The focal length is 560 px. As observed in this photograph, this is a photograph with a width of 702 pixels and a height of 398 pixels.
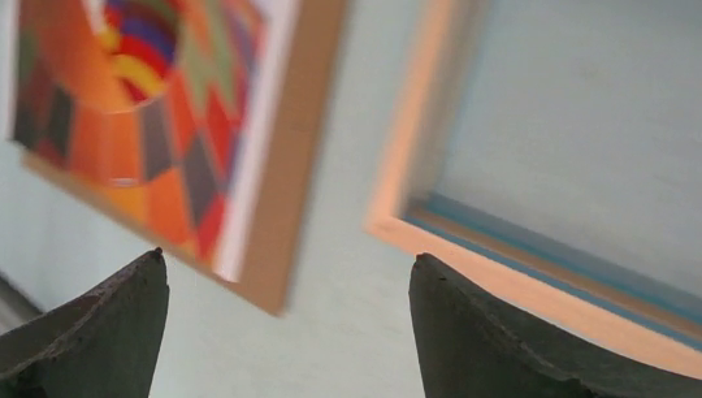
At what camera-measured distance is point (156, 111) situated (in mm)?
364

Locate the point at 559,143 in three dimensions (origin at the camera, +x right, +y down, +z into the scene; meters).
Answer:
(0.085, -0.023, 0.241)

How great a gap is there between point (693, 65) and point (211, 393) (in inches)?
13.12

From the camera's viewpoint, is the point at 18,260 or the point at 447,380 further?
the point at 18,260

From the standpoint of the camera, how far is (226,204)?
13.44 inches

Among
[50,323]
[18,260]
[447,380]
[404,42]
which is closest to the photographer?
[50,323]

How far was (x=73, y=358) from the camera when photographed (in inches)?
3.14

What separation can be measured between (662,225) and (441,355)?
0.488 ft

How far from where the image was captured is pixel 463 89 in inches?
10.17

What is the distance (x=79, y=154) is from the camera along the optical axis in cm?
41.7

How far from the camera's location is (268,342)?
34.6 centimetres

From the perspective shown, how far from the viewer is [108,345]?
95 millimetres

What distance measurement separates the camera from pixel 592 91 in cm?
23.2

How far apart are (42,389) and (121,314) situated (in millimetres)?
34

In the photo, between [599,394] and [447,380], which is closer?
[599,394]

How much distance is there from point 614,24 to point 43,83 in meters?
0.407

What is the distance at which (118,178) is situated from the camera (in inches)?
15.58

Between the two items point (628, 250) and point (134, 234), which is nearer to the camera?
point (628, 250)

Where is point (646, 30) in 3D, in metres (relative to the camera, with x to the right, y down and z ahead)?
(0.109, -0.063, 0.220)

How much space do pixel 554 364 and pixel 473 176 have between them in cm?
18.6

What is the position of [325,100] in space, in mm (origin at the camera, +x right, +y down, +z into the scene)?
(-14, -51, 294)

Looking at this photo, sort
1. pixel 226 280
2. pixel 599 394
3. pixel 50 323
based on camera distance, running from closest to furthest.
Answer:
pixel 599 394, pixel 50 323, pixel 226 280

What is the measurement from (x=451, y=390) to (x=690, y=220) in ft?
0.510
